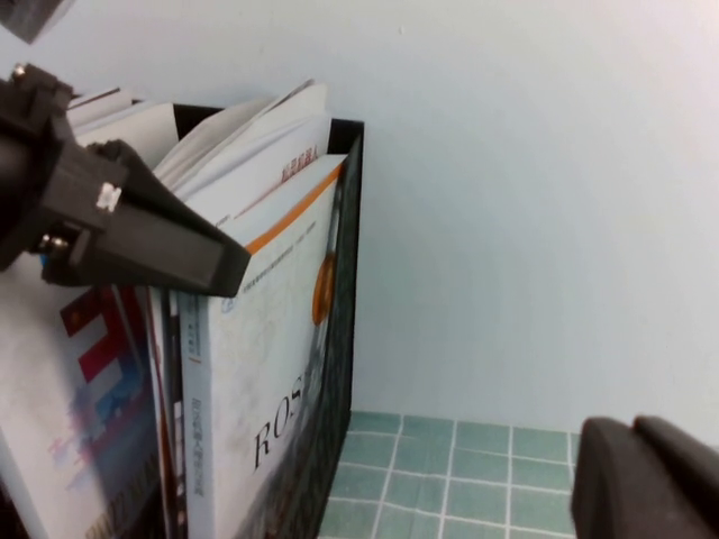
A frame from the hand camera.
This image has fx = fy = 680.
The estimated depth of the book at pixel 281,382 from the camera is 38.0 centimetres.
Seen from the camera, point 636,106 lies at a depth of 45.4 centimetres.
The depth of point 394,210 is 51.6 centimetres.
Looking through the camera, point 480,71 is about 46.1 centimetres away.
